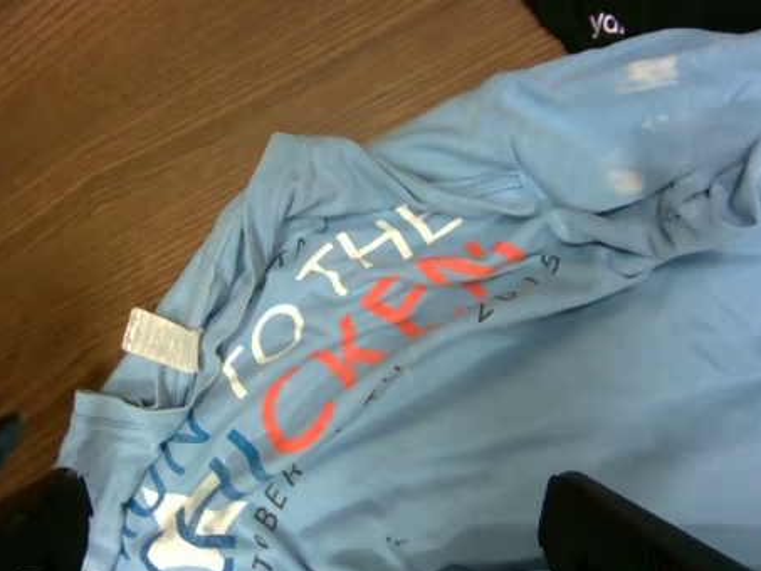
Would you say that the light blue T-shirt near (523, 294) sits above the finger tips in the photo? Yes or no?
Yes.
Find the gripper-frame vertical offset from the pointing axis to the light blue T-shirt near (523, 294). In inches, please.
In gripper coordinates, the vertical correction needed to align with the light blue T-shirt near (523, 294) is 1.8 inches down.
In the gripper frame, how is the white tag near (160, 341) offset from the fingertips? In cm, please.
Measured from the fingertips in gripper coordinates, the white tag near (160, 341) lies 9.1 centimetres to the left, 8.3 centimetres down and 20.7 centimetres forward.
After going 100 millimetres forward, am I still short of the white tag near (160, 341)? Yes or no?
yes
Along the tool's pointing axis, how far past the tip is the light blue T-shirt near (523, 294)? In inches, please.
Still 7.5 inches.
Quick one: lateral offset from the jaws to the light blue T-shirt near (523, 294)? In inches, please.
4.3 inches to the right to line up with the light blue T-shirt near (523, 294).
